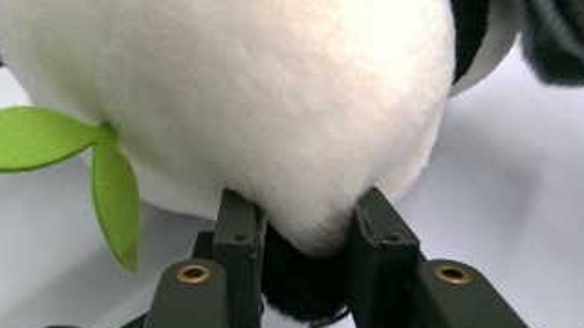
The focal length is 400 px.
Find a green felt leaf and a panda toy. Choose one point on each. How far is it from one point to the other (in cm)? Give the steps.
Green felt leaf: pixel (114, 180), depth ≈ 9.4 cm
Panda toy: pixel (268, 81), depth ≈ 9.0 cm
Offset in the image plane ≈ 4.3 cm
Depth offset = 9.4 − 9.0 = 0.4 cm
Total distance = √(offset in the image plane² + depth offset²) = √(4.3² + 0.4²) = 4.3 cm
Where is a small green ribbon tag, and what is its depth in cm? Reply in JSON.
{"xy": [33, 134], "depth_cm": 8.3}
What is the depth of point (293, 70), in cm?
9.0
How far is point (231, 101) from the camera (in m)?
0.08
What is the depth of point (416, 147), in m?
0.10
